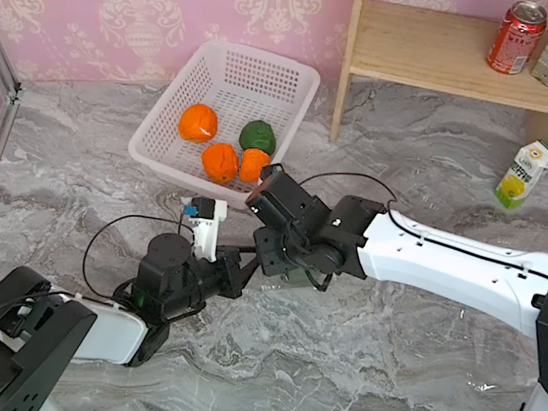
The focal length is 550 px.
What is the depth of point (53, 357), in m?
0.471
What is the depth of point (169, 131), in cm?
107.8
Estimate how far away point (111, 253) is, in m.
0.972
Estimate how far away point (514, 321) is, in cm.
48.6
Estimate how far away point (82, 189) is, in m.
1.055
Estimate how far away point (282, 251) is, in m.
0.735
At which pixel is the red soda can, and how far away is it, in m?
(511, 47), 0.898 m
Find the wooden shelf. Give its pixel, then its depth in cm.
(517, 55), 90.4 cm
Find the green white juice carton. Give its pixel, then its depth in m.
(531, 161), 0.935 m
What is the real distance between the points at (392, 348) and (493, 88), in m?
0.458
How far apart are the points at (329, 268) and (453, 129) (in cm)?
66.3
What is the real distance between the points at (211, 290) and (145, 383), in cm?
19.3
